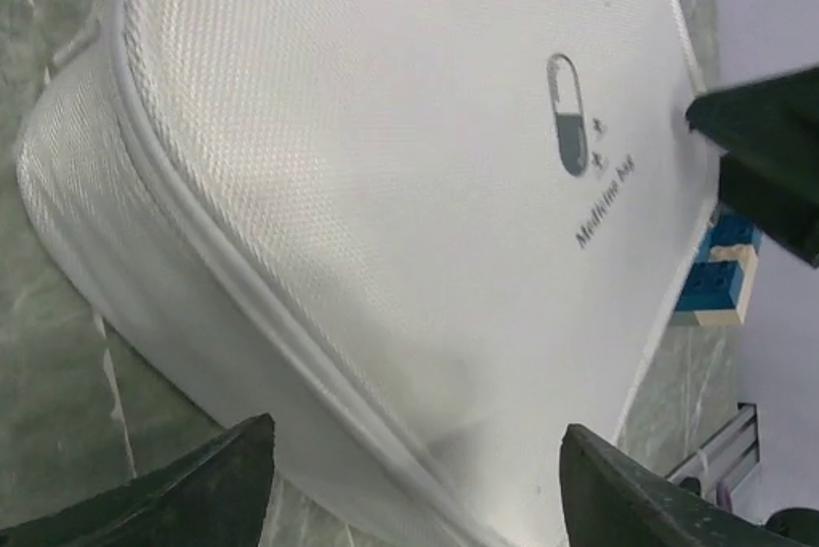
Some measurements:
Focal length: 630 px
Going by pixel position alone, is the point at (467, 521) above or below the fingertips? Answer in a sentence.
In the camera image, the point at (467, 521) is below the fingertips.

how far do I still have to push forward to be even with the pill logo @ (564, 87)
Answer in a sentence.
The forward offset of the pill logo @ (564, 87) from the gripper's fingertips along the gripper's axis is 0.125 meters.

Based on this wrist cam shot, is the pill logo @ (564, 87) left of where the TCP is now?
no

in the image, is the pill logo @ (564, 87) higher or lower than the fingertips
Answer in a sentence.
In the image, the pill logo @ (564, 87) appears higher than the fingertips.

